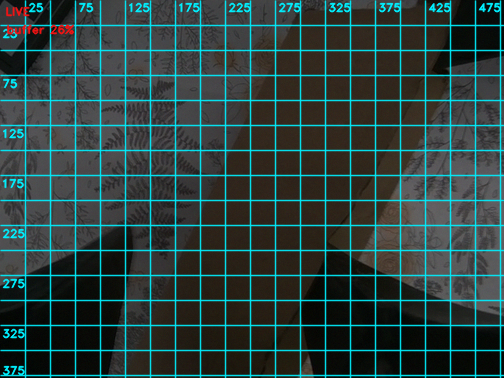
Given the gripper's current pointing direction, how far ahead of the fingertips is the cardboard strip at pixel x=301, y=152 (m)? ~0.012 m
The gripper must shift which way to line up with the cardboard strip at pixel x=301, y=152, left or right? right
